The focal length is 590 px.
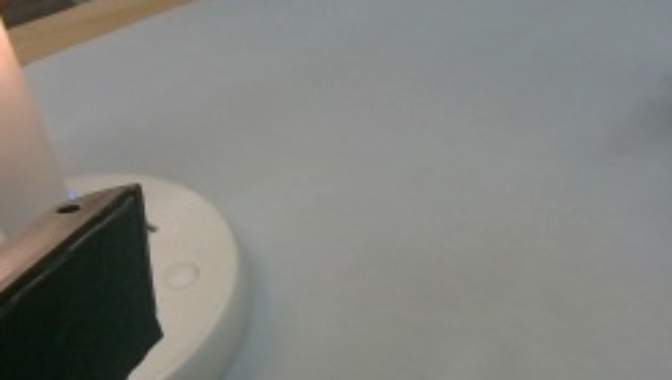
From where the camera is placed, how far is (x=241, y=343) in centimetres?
22.1

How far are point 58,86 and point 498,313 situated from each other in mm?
279

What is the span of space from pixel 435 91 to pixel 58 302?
0.304 meters

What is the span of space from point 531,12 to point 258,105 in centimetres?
23.3

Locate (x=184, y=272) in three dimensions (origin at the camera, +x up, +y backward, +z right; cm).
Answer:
(-2.9, -21.1, -5.2)

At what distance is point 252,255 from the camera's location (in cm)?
25.5

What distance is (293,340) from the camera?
0.222 metres

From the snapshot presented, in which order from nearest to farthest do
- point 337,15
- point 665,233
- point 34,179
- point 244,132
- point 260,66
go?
point 34,179 < point 665,233 < point 244,132 < point 260,66 < point 337,15

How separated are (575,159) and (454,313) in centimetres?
12.5

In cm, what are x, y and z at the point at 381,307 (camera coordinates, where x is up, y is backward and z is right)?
(-4.6, -23.3, 1.8)

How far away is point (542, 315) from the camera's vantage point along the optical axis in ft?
0.750

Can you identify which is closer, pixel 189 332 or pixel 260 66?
pixel 189 332

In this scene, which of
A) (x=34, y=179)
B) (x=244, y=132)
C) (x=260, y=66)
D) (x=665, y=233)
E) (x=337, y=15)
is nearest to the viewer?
(x=34, y=179)

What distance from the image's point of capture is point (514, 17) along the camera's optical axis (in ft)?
1.421

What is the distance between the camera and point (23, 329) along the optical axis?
67 mm

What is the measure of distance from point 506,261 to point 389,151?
0.089 meters

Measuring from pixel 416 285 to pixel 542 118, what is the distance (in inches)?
5.83

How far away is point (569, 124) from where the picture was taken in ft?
1.072

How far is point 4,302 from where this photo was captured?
0.215 feet

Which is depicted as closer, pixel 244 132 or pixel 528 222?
pixel 528 222

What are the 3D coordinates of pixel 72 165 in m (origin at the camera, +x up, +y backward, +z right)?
(0.012, -0.300, -0.128)

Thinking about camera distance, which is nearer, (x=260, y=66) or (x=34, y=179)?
(x=34, y=179)

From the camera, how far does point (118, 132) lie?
1.054 ft
